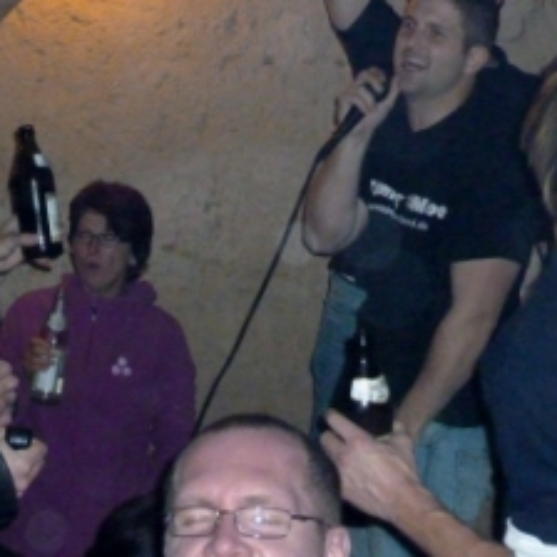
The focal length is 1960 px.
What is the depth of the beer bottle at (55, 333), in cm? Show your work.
Edge pixels: (61, 283), (53, 402)
True span ~ 24.9 cm
Span in the image = sqrt((61 - 53)**2 + (402 - 283)**2) = 119 px
Depth = focal length * true span / span in the image = 1960 * 24.9 / 119 = 410.1 cm
